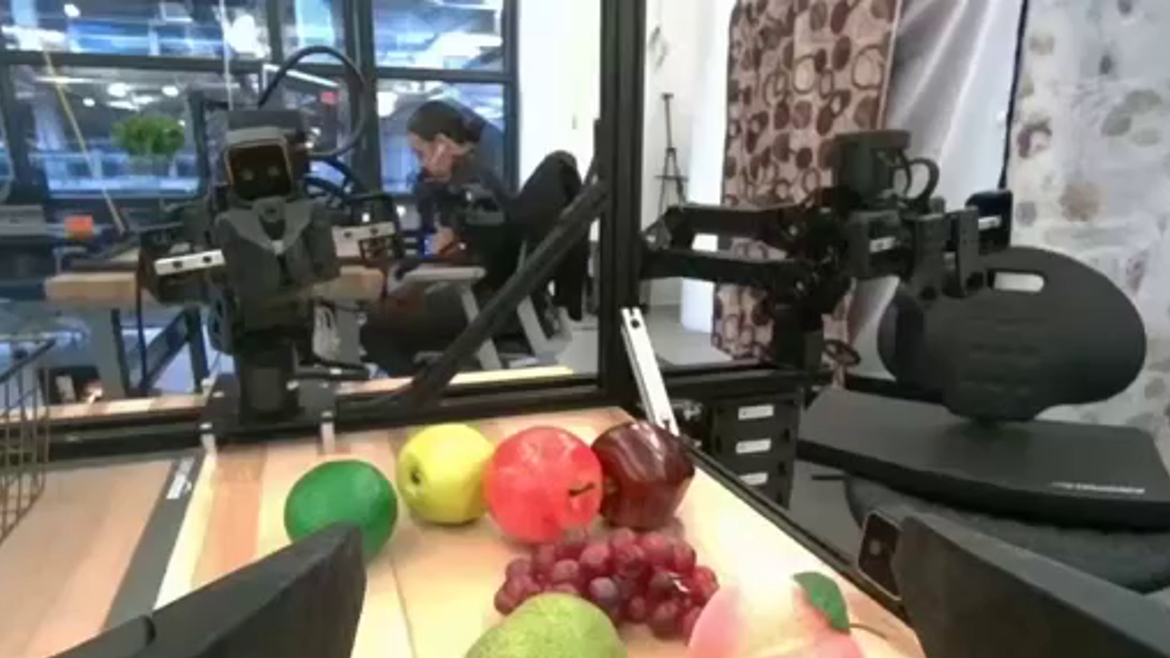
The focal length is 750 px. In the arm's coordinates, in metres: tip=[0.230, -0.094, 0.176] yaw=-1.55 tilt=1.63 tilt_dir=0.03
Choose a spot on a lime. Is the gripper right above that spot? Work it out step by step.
Lime: at (340, 492)
Where the gripper would land: below the picture
Gap right in the picture ≈ -0.154 m
Gap up in the picture ≈ 0.348 m
Picture right, in the arm's axes = (cos(yaw), sin(yaw)) = (cos(-1.55), sin(-1.55)) = (0.021, -1.000)
Picture up, in the arm's axes = (-sin(yaw), cos(yaw)) = (1.000, 0.021)
Move = gap right · picture right + gap up · picture up = -0.154 · (0.021, -1.000) + 0.348 · (1.000, 0.021) = (0.345, 0.161) m
Target = tip + move = (0.230, -0.094) + (0.345, 0.161) = (0.575, 0.067) m
Length of the move = √(0.345² + 0.161²) = 0.381 m
Lined up (within 0.02 m)? 0.381 ≥ 0.02, so no
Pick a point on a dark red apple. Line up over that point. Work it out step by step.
Dark red apple: at (642, 453)
Where the gripper would land: below the picture
Gap right in the picture ≈ 0.047 m
Gap up in the picture ≈ 0.416 m
Picture right, in the arm's axes = (cos(yaw), sin(yaw)) = (cos(-1.55), sin(-1.55)) = (0.021, -1.000)
Picture up, in the arm's axes = (-sin(yaw), cos(yaw)) = (1.000, 0.021)
Move = gap right · picture right + gap up · picture up = 0.047 · (0.021, -1.000) + 0.416 · (1.000, 0.021) = (0.417, -0.038) m
Target = tip + move = (0.230, -0.094) + (0.417, -0.038) = (0.647, -0.132) m
Length of the move = √(0.417² + (-0.038)²) = 0.419 m
Already lined up (within 0.02 m)? 0.419 ≥ 0.02, so no
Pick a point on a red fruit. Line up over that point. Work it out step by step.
Red fruit: at (541, 483)
Where the gripper would land: below the picture
Gap right in the picture ≈ -0.025 m
Gap up in the picture ≈ 0.367 m
Picture right, in the arm's axes = (cos(yaw), sin(yaw)) = (cos(-1.55), sin(-1.55)) = (0.021, -1.000)
Picture up, in the arm's axes = (-sin(yaw), cos(yaw)) = (1.000, 0.021)
Move = gap right · picture right + gap up · picture up = -0.025 · (0.021, -1.000) + 0.367 · (1.000, 0.021) = (0.366, 0.033) m
Target = tip + move = (0.230, -0.094) + (0.366, 0.033) = (0.596, -0.061) m
Length of the move = √(0.366² + 0.033²) = 0.367 m
Already lined up (within 0.02 m)? 0.367 ≥ 0.02, so no
